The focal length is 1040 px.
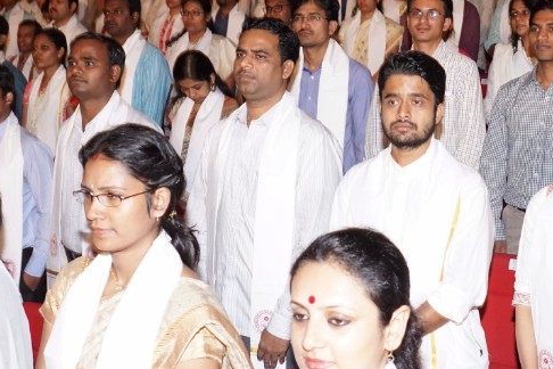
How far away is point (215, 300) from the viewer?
2350 millimetres

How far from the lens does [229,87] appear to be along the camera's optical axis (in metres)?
6.55

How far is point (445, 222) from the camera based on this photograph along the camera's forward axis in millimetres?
2892

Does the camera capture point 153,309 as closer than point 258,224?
Yes

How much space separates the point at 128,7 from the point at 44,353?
427 centimetres

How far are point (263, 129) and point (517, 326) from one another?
1209 millimetres

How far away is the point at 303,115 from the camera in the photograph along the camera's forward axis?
364cm

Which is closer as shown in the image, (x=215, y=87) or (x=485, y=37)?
(x=215, y=87)

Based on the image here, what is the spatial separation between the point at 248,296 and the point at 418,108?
0.93m

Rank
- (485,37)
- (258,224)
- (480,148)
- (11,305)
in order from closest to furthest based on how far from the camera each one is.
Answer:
1. (11,305)
2. (258,224)
3. (480,148)
4. (485,37)

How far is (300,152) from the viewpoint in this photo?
357cm

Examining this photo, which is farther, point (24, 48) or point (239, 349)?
point (24, 48)

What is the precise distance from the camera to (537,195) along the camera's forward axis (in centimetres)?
288

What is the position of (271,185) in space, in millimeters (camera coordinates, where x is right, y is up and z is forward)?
(-16, -1, 3531)

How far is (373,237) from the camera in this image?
1.95 metres

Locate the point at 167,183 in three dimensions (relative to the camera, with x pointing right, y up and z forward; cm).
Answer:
(-25, 0, 245)

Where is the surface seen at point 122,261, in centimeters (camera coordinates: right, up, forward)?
(-34, -17, 241)

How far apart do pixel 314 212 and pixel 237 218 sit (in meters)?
0.27

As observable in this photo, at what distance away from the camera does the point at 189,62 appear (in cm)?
511

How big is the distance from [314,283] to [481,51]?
7352 millimetres

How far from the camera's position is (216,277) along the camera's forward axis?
3627mm

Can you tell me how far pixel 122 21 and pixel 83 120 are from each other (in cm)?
201

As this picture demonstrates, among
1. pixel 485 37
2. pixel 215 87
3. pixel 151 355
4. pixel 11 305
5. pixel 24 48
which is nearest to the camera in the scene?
pixel 151 355
